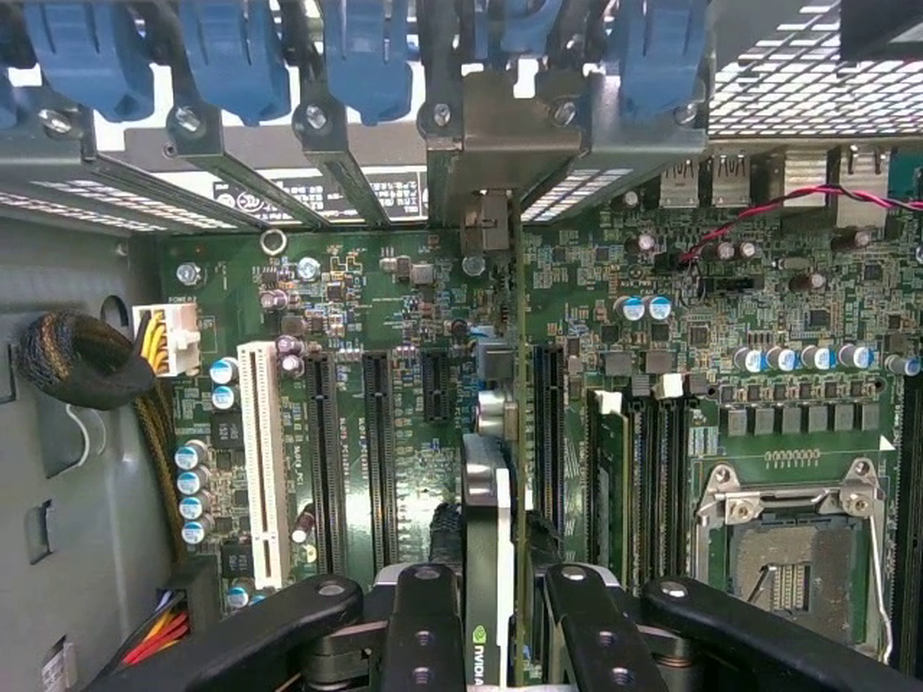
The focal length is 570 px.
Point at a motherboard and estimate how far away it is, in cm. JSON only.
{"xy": [713, 400], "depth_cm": 21.1}
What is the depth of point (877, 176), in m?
0.177
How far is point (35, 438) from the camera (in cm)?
14.4
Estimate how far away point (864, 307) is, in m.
0.211
